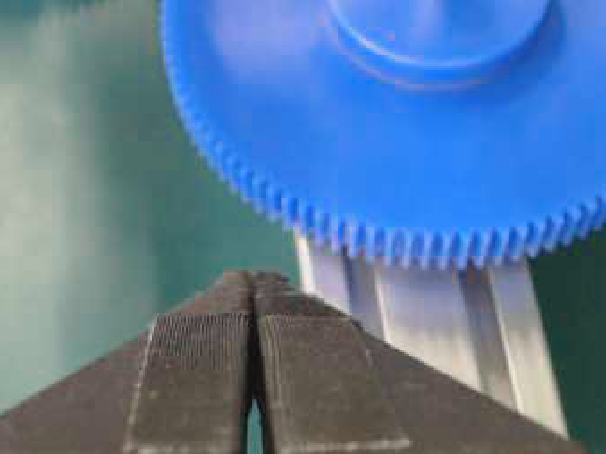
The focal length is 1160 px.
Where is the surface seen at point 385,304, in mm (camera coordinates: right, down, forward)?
(20, 19, 278)

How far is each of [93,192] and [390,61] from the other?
0.108m

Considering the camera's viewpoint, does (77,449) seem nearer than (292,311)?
Yes

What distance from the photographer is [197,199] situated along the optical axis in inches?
13.07

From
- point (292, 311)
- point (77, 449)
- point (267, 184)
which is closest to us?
point (77, 449)

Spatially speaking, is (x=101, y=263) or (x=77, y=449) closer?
(x=77, y=449)

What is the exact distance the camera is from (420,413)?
0.331ft

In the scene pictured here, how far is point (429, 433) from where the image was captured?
0.317 ft

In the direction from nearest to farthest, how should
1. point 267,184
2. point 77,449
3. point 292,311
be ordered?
point 77,449
point 292,311
point 267,184

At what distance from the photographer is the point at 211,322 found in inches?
5.07

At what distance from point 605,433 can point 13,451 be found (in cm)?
23.1

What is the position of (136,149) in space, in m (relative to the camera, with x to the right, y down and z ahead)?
(-0.049, -0.023, 0.342)

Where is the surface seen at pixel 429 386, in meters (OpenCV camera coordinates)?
(0.012, 0.015, 0.107)

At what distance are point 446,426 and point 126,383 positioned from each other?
32 millimetres

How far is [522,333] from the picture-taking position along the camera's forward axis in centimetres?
27.6

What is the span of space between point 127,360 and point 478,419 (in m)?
0.037

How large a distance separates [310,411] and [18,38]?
28.7 centimetres

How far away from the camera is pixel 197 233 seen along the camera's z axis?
32.7 centimetres

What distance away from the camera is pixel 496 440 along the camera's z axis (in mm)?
94

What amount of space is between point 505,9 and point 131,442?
0.659ft

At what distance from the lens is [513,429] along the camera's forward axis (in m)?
0.097

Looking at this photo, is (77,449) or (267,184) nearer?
(77,449)

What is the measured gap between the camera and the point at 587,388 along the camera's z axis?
12.00 inches
